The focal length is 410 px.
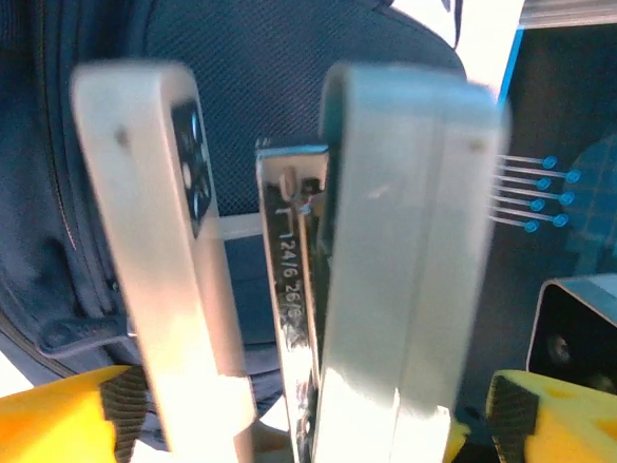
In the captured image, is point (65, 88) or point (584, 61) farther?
point (584, 61)

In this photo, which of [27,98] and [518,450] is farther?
[27,98]

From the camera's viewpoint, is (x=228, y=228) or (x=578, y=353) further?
(x=228, y=228)

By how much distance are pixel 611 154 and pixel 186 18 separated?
2.337 ft

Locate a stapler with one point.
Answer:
(294, 304)

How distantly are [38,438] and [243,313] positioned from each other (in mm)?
113

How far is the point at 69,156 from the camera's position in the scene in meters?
0.133

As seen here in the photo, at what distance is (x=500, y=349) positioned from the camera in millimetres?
692

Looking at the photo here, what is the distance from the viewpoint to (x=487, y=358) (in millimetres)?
703

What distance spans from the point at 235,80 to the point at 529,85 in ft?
2.362

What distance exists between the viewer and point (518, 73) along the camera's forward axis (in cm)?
72.4

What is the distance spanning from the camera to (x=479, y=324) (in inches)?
28.22

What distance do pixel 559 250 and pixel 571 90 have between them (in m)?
0.265

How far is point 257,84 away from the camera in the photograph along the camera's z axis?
160 millimetres

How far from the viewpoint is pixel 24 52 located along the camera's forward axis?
0.124 m

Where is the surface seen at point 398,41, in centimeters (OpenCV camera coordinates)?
(4.7, -9.9, 21.5)

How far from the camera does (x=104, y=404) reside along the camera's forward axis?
77mm

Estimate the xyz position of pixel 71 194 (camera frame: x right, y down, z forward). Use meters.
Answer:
(-0.081, -0.013, 0.139)
